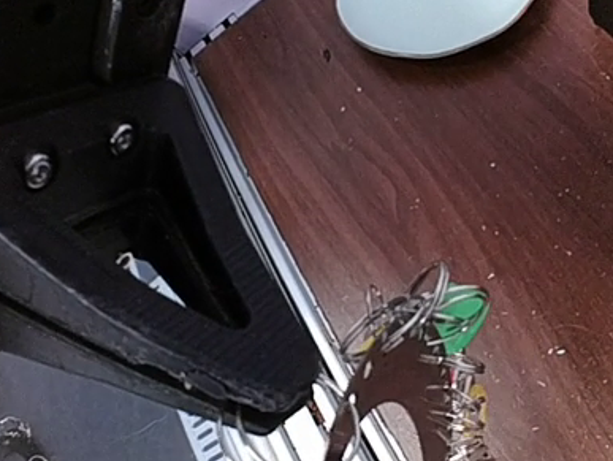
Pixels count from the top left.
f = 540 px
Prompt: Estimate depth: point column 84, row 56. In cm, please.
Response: Roughly 10.8 centimeters from the viewpoint.

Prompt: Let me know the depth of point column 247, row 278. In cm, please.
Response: 10.3 centimeters from the camera.

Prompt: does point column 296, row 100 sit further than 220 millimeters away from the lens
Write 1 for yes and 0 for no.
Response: 1

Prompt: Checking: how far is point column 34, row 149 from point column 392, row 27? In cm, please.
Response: About 40.9 centimeters.

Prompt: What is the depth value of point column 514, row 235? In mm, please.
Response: 347 millimeters from the camera.

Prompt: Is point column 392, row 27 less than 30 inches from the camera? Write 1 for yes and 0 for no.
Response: 1

